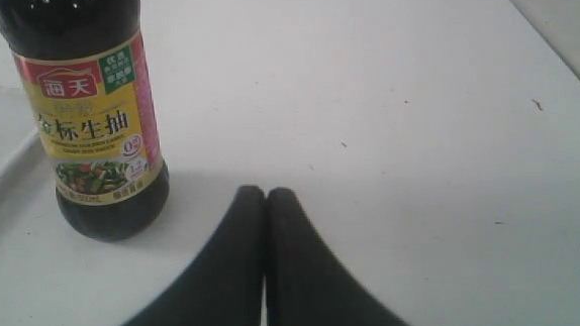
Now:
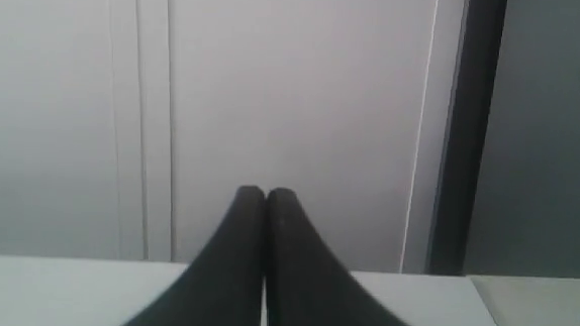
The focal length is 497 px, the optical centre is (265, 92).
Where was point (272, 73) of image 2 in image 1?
out of view
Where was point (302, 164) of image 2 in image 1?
out of view
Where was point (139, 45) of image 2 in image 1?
out of view
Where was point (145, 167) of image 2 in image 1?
out of view
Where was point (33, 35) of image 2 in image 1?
out of view
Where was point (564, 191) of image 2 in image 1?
out of view
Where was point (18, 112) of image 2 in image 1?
out of view
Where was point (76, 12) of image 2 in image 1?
out of view
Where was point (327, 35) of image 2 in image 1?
out of view
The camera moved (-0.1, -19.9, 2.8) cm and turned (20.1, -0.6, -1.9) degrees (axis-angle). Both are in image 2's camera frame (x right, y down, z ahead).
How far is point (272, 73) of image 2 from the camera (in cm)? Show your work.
Same point in image 1: out of view, so can't triangulate
Depth ≈ 102.5 cm
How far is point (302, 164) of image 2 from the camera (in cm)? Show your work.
Same point in image 1: out of view, so can't triangulate
Depth ≈ 108.0 cm
